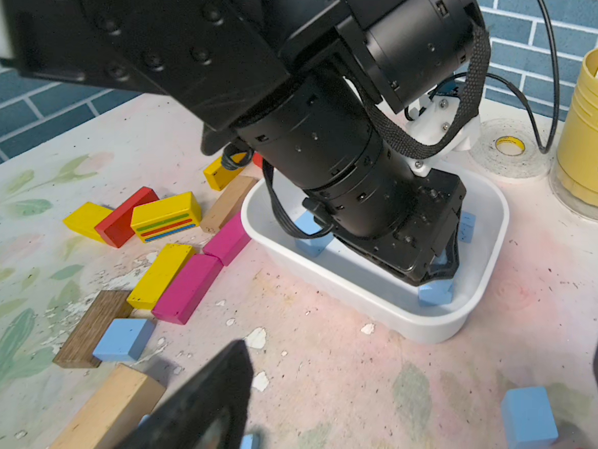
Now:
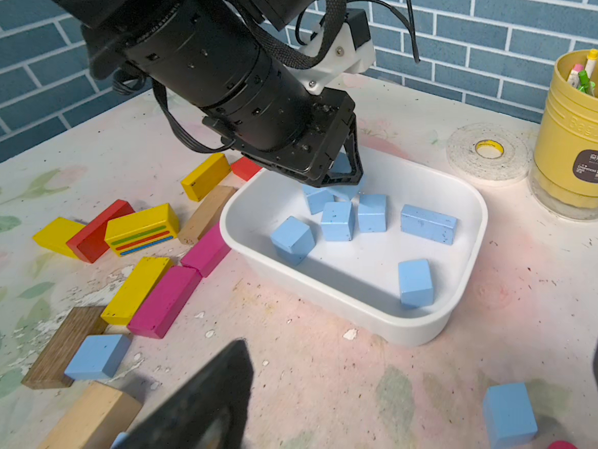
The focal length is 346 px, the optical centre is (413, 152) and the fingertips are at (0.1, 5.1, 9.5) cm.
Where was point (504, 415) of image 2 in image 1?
[524, 418]
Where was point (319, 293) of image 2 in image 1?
[337, 287]
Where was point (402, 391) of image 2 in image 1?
[419, 389]
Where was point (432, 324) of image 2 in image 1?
[451, 323]
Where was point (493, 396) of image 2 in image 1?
[512, 399]
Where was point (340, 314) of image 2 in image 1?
[358, 309]
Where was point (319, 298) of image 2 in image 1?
[337, 292]
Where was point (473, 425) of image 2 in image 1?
[491, 427]
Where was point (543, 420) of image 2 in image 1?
[564, 426]
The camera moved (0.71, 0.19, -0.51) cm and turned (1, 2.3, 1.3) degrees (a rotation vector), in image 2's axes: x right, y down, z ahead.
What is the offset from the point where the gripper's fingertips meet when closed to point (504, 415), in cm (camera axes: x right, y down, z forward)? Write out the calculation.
Match in image 1: (524, 418)
Lens distortion: small
Corrected for the turn = (524, 418) rotated by (-1, -2.3, -1.3) degrees = (516, 422)
Parallax in x = 516 - 504 = 12 px
Pixels from centre = 516 - 413 = 103 px
Depth = (focal length * move right - pixels from centre * move ahead) / parallax = (346 * 0.71 - 103 * (-0.51)) / 12 = (245.66 - (-52.53)) / 12 = 298.19 / 12 = 24.8 cm
Right of the camera: about 6.4 cm
Down from the camera: about 17.5 cm
Offset = (right, down, depth) - fingertips = (6.4, 17.5, 24.8) - (0.1, 5.1, 9.5) = (6.3, 12.4, 15.3) cm
Between the fingers? no
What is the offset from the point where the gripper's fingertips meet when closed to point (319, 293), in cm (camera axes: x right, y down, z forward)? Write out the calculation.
Match in image 1: (337, 287)
Lens distortion: small
Corrected for the turn = (337, 287) rotated by (-1, -2.3, -1.3) degrees = (325, 297)
Parallax in x = 325 - 319 = 6 px, too small to triangulate
Depth: about 29.2 cm
Right of the camera: about -8.0 cm
Down from the camera: about 11.1 cm
Offset = (right, down, depth) - fingertips = (-8.0, 11.1, 29.2) - (0.1, 5.1, 9.5) = (-8.1, 6.0, 19.7) cm
Between the fingers? no
